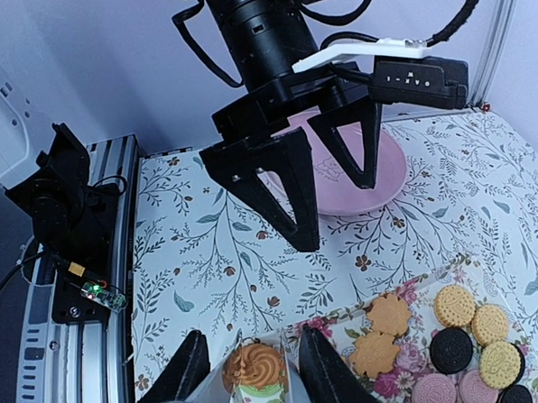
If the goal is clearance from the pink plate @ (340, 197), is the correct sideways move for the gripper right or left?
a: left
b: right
a

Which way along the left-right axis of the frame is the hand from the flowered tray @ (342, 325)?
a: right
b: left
b

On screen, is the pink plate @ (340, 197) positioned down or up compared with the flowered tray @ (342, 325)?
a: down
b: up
b

